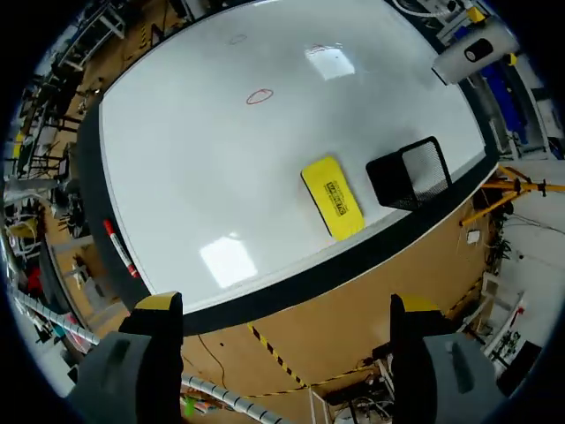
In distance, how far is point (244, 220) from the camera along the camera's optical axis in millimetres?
267

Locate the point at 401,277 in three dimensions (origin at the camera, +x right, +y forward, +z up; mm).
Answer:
(840, 1130, -453)

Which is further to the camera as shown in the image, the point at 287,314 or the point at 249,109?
the point at 287,314

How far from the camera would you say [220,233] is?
0.268 meters

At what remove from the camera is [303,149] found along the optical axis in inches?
10.10

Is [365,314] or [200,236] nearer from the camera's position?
[200,236]

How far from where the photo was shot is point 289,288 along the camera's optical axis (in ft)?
0.929

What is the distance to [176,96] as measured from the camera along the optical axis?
9.42 inches

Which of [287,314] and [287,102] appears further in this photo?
[287,314]

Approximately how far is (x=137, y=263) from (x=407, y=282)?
5.054 ft

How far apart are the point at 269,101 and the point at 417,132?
0.871 ft

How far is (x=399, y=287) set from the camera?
3.730 ft

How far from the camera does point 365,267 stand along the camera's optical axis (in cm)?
28.4

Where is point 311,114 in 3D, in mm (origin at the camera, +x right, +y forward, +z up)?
(37, 250, 154)

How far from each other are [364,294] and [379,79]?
125.2cm

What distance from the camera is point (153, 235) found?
26.7 centimetres

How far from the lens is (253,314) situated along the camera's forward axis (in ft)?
0.950

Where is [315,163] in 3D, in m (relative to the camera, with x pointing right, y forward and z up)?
(0.037, 0.234, 0.068)

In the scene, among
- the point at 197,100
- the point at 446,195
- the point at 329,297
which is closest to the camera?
the point at 197,100

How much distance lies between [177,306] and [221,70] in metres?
0.346

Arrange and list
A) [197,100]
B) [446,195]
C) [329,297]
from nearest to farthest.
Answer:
1. [197,100]
2. [446,195]
3. [329,297]

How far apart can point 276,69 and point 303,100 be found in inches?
3.08

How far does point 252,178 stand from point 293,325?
1.218 meters
